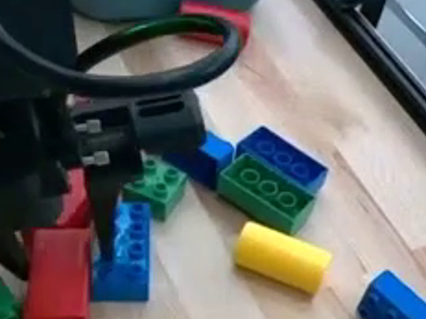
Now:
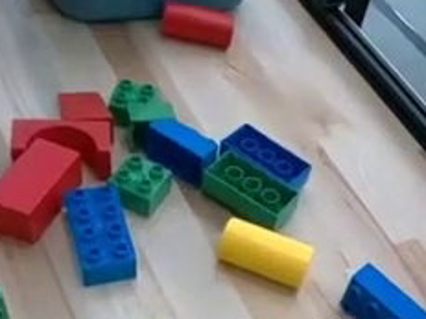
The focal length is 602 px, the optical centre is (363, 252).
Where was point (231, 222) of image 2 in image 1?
[247, 226]
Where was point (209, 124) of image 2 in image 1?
[225, 126]
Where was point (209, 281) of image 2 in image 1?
[225, 286]
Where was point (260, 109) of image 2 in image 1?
[276, 111]
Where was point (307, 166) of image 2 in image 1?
[323, 170]
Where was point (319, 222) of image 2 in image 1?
[336, 227]
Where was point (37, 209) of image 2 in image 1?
hidden
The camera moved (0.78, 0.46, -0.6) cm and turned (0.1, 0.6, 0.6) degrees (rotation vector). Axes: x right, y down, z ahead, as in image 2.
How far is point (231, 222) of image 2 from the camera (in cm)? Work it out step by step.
In image 1: (247, 226)
Lens distortion: small
Without the rotation = (247, 226) rotated by (-0.1, -0.6, -0.6) degrees = (240, 228)
Disparity in x = 240 - 231 = 9 px, too small to triangulate
Depth by eye: about 39.7 cm
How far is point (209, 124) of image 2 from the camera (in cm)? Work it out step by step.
In image 1: (225, 126)
Lens distortion: small
Without the rotation = (225, 126) rotated by (-0.1, -0.6, -0.6) degrees = (217, 128)
Disparity in x = 217 - 209 = 8 px, too small to triangulate
Depth by eye: about 49.3 cm
